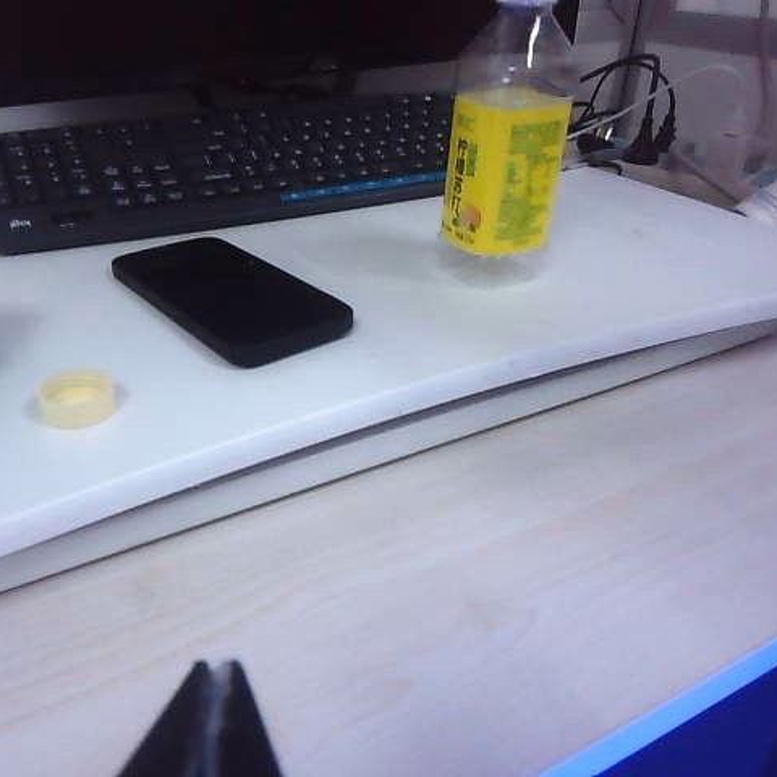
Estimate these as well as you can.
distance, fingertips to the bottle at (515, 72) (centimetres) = 38.8
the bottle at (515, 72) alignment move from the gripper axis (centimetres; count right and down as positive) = (12.4, -3.7)
